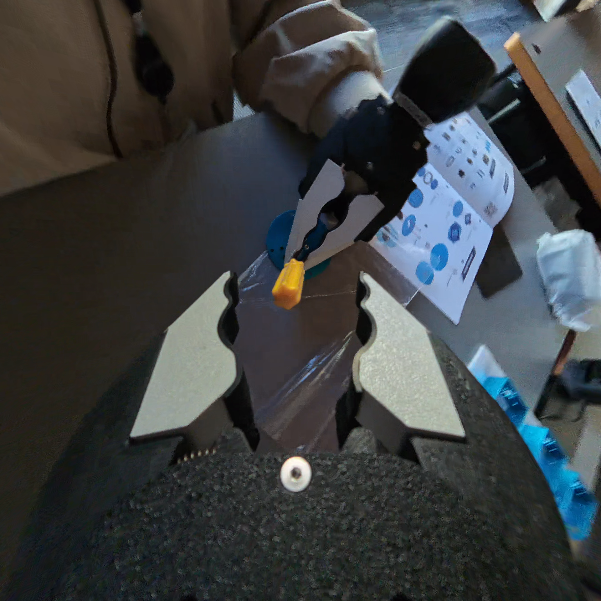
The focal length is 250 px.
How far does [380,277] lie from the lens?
329mm

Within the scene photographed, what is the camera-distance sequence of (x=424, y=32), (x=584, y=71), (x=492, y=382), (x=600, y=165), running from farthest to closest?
(x=424, y=32) > (x=584, y=71) > (x=600, y=165) > (x=492, y=382)

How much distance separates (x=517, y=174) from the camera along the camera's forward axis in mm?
519

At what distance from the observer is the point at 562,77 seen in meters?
0.733

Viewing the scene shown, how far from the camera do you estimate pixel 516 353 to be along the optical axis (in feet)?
1.328

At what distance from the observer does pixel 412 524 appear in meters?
0.043

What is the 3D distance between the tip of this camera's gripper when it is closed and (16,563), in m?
0.259

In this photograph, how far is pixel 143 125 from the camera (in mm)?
241

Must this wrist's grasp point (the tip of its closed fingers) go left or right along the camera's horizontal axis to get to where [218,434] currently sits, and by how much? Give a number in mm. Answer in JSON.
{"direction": "left", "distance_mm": 21}

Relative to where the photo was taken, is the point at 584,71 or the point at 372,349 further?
the point at 584,71

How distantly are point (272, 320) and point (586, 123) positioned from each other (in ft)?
3.660

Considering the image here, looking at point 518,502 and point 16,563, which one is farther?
point 16,563

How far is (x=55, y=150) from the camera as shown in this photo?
199 mm

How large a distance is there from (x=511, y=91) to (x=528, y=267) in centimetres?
112.0

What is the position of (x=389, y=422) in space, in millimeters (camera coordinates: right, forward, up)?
(23, 64, -31)

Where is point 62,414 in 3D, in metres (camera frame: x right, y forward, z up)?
(-0.176, 0.186, -0.084)

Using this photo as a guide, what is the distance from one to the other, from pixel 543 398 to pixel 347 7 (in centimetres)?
249.8

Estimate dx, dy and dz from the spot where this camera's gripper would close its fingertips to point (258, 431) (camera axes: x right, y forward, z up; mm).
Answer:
(-39, 83, -138)

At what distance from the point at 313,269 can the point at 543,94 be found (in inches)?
36.84

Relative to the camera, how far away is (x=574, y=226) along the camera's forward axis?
1645 millimetres

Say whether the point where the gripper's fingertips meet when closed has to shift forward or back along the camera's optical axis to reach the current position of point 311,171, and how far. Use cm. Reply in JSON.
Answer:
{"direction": "forward", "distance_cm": 6.2}

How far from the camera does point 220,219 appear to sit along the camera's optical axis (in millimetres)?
264

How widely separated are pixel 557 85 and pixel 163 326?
1152mm

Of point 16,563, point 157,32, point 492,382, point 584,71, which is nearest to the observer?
point 16,563

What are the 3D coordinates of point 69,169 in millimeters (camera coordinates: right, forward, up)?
(-197, 216, 112)

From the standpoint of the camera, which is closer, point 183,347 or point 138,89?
point 183,347

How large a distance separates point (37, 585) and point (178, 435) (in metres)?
0.027
